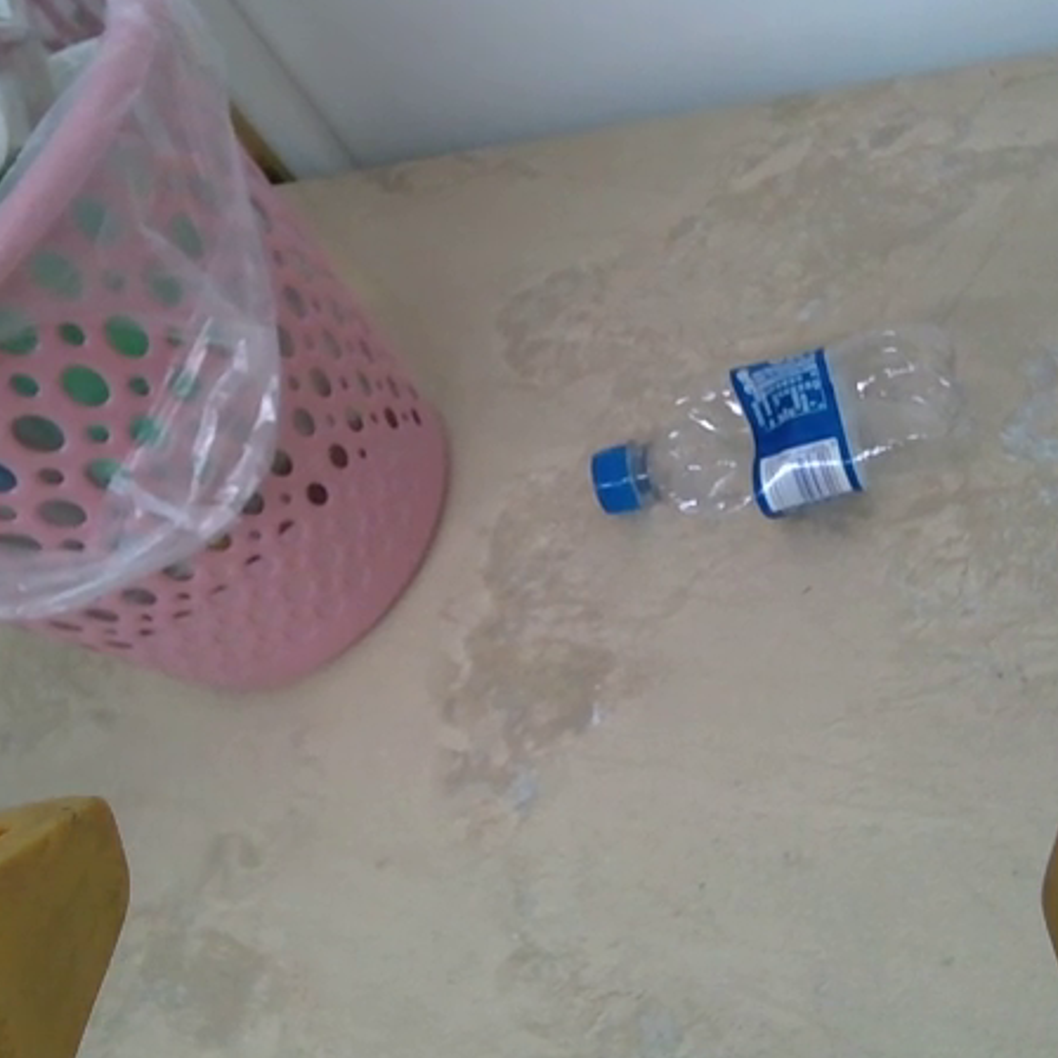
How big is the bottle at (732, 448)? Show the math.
True span ≈ 16.0 cm
Opposite edges: (593, 485), (954, 390)
Span in the image = √((954 - 593)² + (485 - 390)²) = 373 px
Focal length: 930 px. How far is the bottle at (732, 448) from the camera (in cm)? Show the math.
Depth = focal length × true span / span in the image = 930 × 16.0 / 373 = 39.9 cm
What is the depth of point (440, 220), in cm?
59.8
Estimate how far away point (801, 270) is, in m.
0.46
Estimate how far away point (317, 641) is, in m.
0.43
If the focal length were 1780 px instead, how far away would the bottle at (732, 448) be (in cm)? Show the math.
Depth = focal length × true span / span in the image = 1780 × 16.0 / 373 = 76.4 cm
